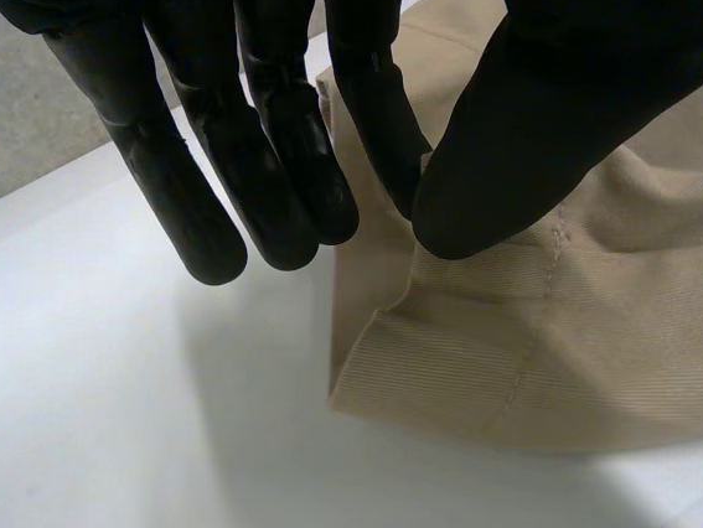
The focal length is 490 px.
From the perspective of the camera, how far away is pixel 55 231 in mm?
337

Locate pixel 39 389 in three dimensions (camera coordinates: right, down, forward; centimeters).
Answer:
(-12.4, 5.0, 18.8)

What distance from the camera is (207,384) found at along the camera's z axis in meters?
0.155

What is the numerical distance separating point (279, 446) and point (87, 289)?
0.167 metres

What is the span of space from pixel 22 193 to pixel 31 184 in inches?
1.05

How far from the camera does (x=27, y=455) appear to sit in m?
0.160

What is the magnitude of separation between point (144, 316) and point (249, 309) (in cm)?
5.5

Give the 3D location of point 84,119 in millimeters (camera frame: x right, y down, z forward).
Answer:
(-275, -149, 497)

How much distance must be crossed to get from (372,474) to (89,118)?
51.4cm

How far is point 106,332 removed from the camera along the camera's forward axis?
0.665 ft

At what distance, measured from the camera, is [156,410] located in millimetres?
154

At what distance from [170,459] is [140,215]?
0.198 meters

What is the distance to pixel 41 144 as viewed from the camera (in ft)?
1.615

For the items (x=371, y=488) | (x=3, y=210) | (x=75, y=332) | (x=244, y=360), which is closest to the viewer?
(x=371, y=488)

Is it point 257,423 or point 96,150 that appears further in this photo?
point 96,150

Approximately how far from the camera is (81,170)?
457 millimetres

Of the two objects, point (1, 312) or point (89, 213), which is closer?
point (1, 312)

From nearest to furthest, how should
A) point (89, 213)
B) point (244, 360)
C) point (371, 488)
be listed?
point (371, 488), point (244, 360), point (89, 213)

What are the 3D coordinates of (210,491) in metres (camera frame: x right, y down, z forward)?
(-0.037, 0.059, 0.123)

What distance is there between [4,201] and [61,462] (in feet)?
1.416

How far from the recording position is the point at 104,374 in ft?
0.591

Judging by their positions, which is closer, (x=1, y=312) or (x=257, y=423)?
(x=257, y=423)

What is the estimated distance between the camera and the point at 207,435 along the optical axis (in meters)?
0.138
